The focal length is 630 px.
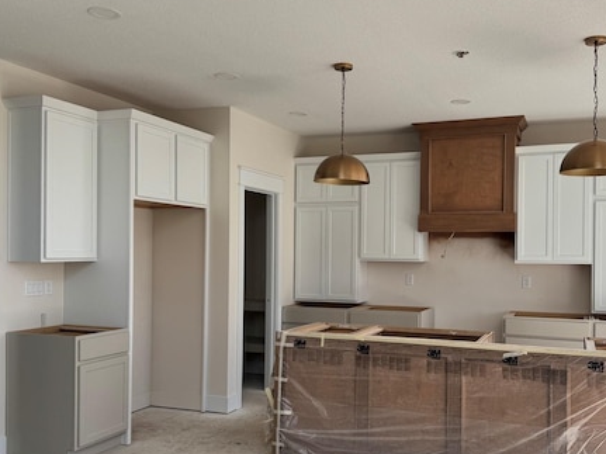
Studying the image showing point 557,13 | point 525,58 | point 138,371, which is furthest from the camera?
point 138,371

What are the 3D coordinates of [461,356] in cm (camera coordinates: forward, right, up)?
(380, 98, -80)

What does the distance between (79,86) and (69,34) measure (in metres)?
1.25

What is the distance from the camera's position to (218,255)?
5.57m

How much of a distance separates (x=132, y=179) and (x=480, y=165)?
3.16 m

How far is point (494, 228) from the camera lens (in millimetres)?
5814

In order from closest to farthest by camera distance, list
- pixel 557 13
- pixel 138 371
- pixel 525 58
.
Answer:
pixel 557 13 < pixel 525 58 < pixel 138 371

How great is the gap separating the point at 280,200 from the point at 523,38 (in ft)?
10.8

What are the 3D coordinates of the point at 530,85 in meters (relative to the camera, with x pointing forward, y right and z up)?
(4.65, 1.72, 1.07)

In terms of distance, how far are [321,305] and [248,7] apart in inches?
151

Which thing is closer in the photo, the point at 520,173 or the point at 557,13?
the point at 557,13

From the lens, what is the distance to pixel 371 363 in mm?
4032

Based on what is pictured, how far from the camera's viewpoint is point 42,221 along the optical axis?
4325 millimetres

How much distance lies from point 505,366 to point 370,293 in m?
3.08

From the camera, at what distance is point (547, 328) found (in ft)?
17.7

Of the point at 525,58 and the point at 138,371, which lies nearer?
the point at 525,58

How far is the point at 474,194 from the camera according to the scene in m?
5.88

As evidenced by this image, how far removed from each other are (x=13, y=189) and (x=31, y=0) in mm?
1497

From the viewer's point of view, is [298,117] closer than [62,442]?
No

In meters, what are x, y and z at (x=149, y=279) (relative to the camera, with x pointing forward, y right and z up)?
(5.76, -1.38, -0.47)

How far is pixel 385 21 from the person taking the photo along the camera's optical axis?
11.4 feet

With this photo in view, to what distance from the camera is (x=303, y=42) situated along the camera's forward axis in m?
3.88

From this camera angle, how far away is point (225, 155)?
18.4 ft
